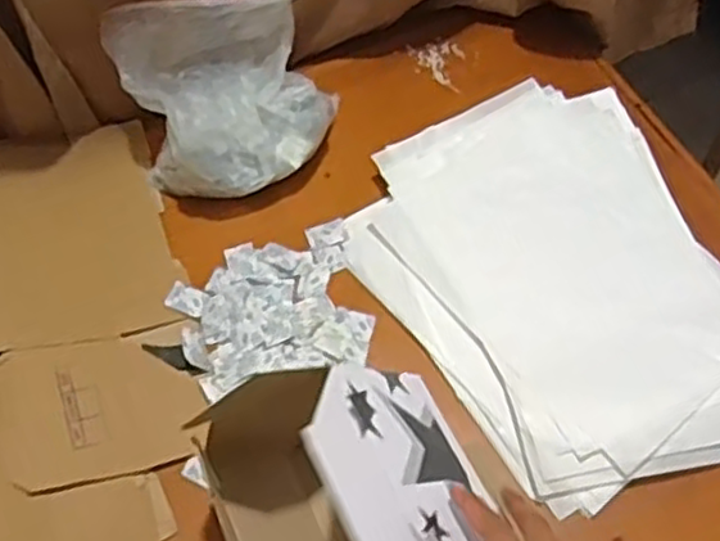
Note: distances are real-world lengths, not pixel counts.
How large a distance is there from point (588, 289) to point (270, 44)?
1.363ft

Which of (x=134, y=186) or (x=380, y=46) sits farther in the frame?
(x=380, y=46)

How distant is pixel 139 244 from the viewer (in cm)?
87.3

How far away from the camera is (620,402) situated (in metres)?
0.749

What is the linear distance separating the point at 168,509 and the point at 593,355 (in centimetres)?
40.8

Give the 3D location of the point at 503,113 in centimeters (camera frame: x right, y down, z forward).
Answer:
(15.9, -17.4, 92.6)

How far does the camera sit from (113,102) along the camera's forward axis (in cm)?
94.3

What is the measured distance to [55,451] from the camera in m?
0.737

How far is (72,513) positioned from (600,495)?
17.67 inches

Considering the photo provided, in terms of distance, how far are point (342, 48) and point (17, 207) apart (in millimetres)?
411

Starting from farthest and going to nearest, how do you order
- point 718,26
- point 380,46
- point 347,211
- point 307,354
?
point 718,26 > point 380,46 > point 347,211 > point 307,354

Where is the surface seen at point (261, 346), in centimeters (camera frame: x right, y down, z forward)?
(-9.4, 7.2, 80.5)

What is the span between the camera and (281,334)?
0.813m

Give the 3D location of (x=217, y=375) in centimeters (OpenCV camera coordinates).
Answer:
(-13.2, 9.8, 79.1)

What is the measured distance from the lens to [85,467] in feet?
2.426

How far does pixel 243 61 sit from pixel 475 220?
0.297 meters

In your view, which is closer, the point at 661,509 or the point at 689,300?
the point at 661,509

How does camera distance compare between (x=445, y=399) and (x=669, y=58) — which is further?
(x=669, y=58)

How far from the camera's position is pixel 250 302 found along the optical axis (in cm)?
83.1

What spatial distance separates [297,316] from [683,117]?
1317 mm

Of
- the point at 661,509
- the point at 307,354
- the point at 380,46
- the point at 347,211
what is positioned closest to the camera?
the point at 661,509

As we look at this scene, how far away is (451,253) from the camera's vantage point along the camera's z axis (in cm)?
83.9

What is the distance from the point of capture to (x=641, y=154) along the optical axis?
903 millimetres
